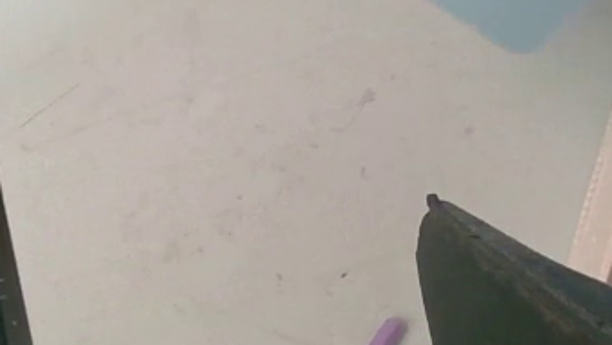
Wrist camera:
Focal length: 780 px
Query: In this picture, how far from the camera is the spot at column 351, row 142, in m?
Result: About 0.541 m.
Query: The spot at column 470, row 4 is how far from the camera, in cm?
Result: About 32.8 cm.
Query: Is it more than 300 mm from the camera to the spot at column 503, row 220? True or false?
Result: True.
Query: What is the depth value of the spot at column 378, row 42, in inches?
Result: About 22.3 in.
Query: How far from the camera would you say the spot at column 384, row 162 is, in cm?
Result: About 53.6 cm.
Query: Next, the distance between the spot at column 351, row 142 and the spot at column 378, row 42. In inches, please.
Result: About 3.2 in.
